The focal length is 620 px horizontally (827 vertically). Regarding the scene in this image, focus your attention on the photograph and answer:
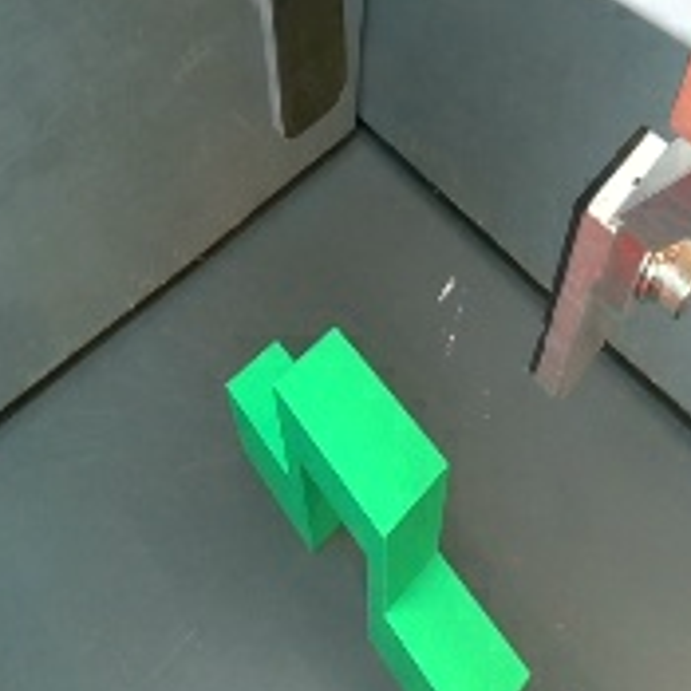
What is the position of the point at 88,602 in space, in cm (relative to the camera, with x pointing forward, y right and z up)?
(29.6, -12.0, -9.0)

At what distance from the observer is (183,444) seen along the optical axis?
0.333 m

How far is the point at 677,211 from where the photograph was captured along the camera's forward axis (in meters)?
0.099

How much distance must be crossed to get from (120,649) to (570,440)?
0.769 ft

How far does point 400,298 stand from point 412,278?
14 mm

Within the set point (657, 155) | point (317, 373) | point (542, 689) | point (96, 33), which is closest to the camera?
point (657, 155)

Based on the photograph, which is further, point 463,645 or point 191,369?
point 191,369

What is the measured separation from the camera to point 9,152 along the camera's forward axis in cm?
33.4

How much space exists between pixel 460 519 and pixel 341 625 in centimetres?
7.0

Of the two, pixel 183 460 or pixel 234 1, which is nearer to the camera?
pixel 183 460

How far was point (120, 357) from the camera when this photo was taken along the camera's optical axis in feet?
1.184

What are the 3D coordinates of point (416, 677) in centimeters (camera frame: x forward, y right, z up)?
(24.1, 2.8, -9.8)

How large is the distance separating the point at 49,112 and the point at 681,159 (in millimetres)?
333

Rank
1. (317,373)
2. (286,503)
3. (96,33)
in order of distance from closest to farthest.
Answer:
1. (317,373)
2. (286,503)
3. (96,33)

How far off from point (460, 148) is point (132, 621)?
27.6cm

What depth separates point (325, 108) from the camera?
0.173 meters

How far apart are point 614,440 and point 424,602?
0.468ft

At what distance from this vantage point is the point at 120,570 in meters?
0.303

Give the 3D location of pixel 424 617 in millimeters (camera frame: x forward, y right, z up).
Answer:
(241, 31, -80)

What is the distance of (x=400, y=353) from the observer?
1.163 ft

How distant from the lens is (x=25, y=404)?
1.145ft

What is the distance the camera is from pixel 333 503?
229mm

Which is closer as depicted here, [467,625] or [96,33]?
[467,625]
